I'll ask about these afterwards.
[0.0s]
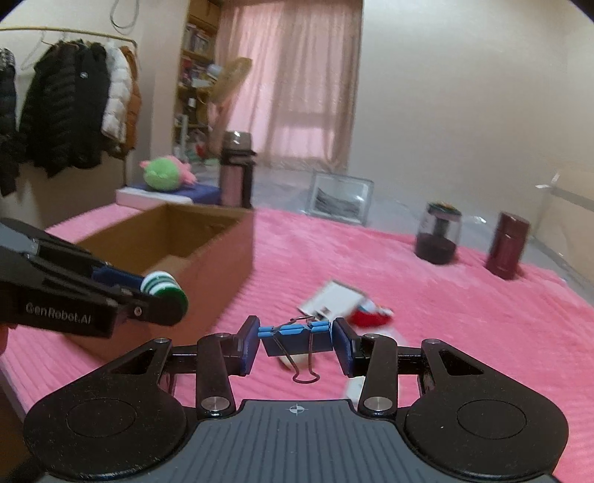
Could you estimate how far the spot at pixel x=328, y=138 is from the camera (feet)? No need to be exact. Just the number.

7

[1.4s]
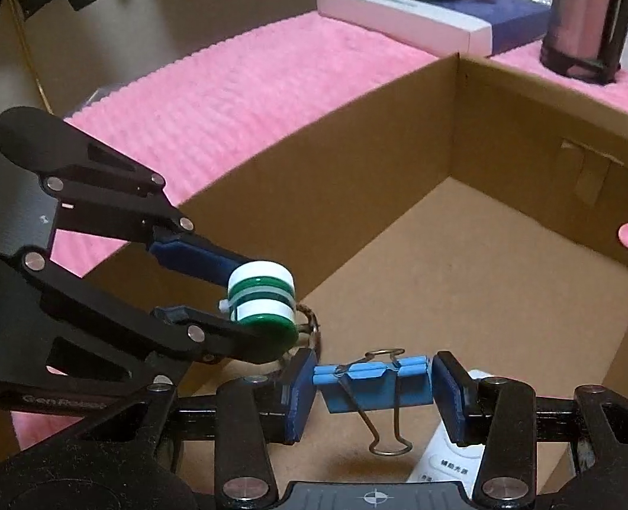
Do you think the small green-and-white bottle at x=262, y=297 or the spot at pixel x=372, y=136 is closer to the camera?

small green-and-white bottle at x=262, y=297

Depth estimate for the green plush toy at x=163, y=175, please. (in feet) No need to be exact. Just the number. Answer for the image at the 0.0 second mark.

3

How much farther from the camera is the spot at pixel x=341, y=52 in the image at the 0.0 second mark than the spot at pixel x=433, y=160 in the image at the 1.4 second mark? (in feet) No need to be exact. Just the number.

5

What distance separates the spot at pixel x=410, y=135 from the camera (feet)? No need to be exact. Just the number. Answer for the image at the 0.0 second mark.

4

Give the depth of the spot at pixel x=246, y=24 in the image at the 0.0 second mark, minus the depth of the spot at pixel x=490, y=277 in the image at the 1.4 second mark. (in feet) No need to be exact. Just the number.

5

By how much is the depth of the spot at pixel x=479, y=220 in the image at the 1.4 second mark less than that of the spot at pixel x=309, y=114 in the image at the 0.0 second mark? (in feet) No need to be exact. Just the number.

6

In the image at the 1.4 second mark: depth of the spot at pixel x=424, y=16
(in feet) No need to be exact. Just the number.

2

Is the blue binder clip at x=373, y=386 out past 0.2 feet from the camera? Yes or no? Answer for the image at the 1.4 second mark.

Yes.

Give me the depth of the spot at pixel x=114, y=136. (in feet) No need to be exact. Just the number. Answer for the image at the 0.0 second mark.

4

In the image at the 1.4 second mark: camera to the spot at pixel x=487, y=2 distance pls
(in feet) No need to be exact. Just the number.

2

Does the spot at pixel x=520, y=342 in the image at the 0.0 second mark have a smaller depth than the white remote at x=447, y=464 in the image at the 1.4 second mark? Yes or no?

No.

